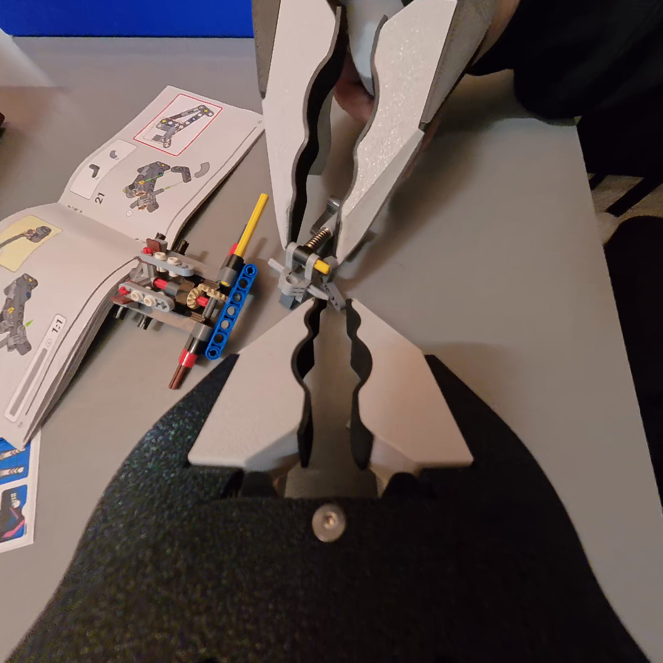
How far is the spot at pixel column 419, row 361 from me, looking through this camera?
1: 42 mm 2: 62 mm 3: 93 mm 4: 140 mm
3
distance from the spot at pixel column 205, row 443 to the spot at pixel column 211, row 464, in millimetres?
6 mm.
What's the z-distance of the spot at pixel column 211, row 464 from the camera?
1: 63 mm 2: 36 mm 3: 11 mm 4: 20 mm
1
Determine the distance from the spot at pixel column 484, row 185 to the spot at pixel column 440, row 348.
1: 118 mm 2: 193 mm
1
I'd like the distance from the camera to the spot at pixel column 440, row 348.
1: 324 mm 2: 154 mm 3: 683 mm
2
Given the spot at pixel column 205, row 443 and the spot at pixel column 212, row 256, return the one farther from the camera.
1: the spot at pixel column 205, row 443 2: the spot at pixel column 212, row 256
2
How far away does the spot at pixel column 484, row 185 sit from the point where this was shot?
1: 185 mm 2: 450 mm 3: 288 mm
1
How far back from the lens is the spot at pixel column 74, row 282?
1: 35 mm 2: 75 mm 3: 17 mm 4: 161 mm
4
